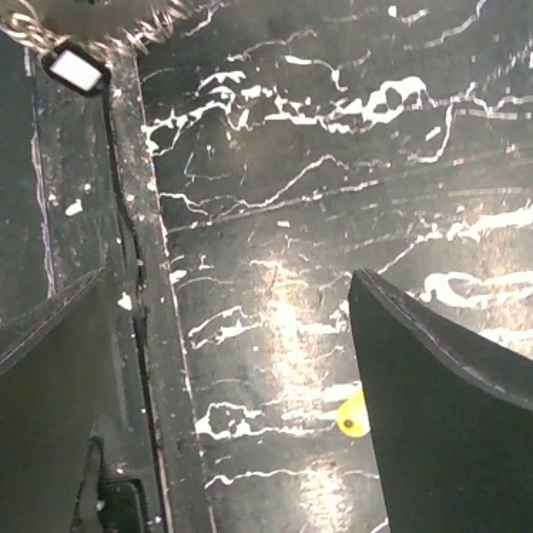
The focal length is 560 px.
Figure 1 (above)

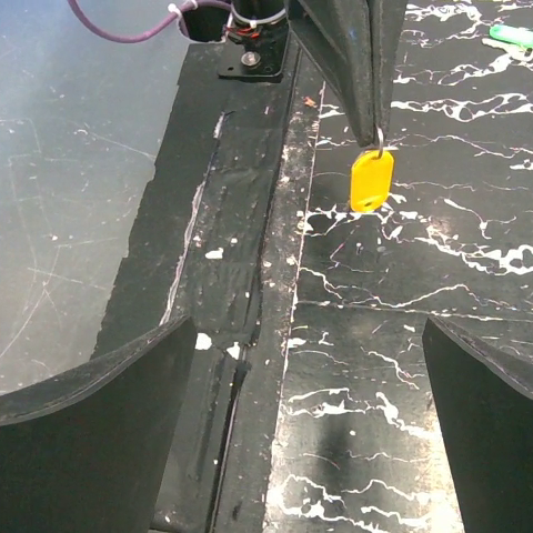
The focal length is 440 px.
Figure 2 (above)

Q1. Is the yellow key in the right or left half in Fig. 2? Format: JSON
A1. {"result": "right"}

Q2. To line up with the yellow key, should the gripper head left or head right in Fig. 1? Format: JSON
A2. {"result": "right"}

